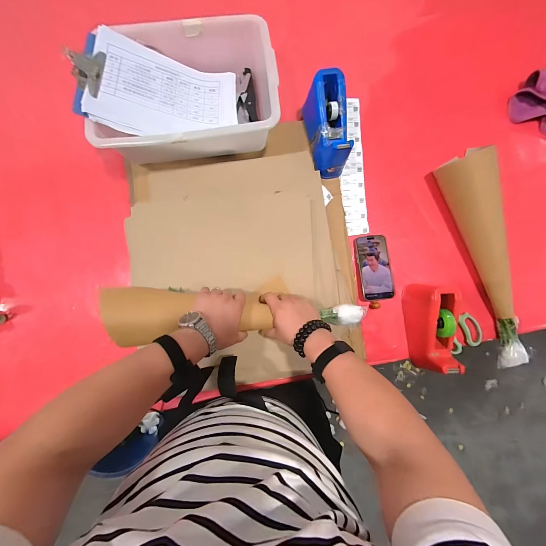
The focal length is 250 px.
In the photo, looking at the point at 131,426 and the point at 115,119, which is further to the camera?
the point at 115,119

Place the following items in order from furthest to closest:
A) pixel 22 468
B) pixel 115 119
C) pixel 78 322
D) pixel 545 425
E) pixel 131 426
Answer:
pixel 545 425
pixel 78 322
pixel 115 119
pixel 131 426
pixel 22 468

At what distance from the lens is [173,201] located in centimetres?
59.1

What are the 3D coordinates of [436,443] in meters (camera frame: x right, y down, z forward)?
(0.190, 0.199, 0.289)

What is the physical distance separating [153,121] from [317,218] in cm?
42.5

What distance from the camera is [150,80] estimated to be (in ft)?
1.863

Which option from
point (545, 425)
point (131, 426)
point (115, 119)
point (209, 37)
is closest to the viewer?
point (131, 426)

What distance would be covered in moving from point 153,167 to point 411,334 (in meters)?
0.762

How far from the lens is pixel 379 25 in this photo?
2.705 feet

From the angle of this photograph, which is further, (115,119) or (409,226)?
(409,226)

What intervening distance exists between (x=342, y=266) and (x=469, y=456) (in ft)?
5.054

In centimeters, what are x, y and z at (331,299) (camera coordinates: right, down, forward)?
(14.1, 6.4, 59.7)

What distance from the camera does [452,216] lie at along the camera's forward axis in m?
0.639

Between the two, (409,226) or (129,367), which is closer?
(129,367)

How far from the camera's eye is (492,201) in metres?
0.569

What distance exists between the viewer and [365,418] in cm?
33.4

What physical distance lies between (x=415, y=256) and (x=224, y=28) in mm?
723

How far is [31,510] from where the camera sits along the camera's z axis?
0.223 meters

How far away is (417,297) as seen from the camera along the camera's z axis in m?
0.567

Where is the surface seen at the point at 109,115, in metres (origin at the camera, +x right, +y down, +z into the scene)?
(-0.335, -0.322, 0.510)

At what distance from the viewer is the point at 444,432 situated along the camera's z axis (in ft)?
4.552

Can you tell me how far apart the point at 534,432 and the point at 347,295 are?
1.813 metres

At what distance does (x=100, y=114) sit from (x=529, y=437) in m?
2.423
